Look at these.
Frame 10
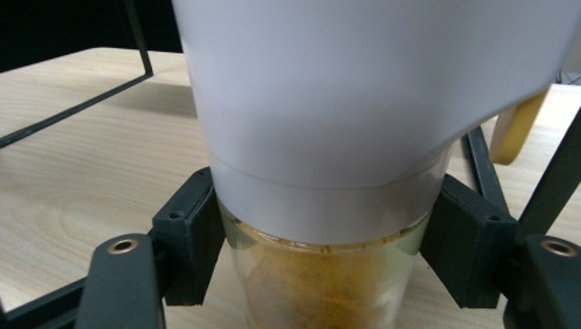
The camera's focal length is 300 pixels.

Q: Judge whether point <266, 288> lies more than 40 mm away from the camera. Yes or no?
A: yes
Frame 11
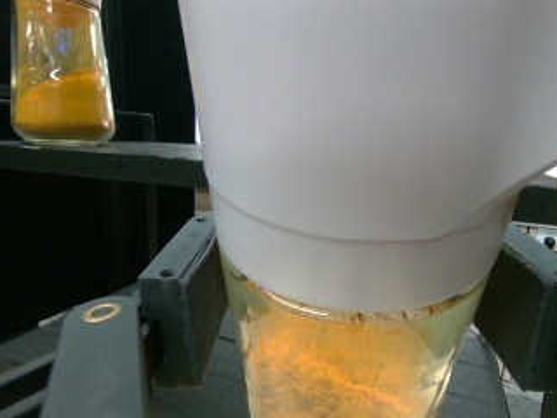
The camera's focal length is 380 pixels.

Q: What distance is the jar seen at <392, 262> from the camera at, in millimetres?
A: I'd estimate 55 mm.
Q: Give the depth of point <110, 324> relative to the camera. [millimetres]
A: It's roughly 67 mm from the lens.
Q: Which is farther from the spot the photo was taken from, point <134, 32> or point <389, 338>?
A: Probably point <134, 32>.
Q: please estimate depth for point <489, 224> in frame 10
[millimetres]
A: It's about 68 mm away.
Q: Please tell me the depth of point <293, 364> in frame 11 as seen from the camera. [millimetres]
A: The camera is 72 mm from point <293, 364> in frame 11.
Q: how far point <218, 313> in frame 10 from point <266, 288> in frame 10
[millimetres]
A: approx 95 mm
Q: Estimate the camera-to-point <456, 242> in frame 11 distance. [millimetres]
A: Point <456, 242> in frame 11 sits about 56 mm away.
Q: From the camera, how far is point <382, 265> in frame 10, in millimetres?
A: Around 66 mm.
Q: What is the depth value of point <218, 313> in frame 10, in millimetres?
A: Roughly 151 mm from the viewpoint.
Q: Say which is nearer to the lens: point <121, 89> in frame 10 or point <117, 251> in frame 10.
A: I'd say point <117, 251> in frame 10.
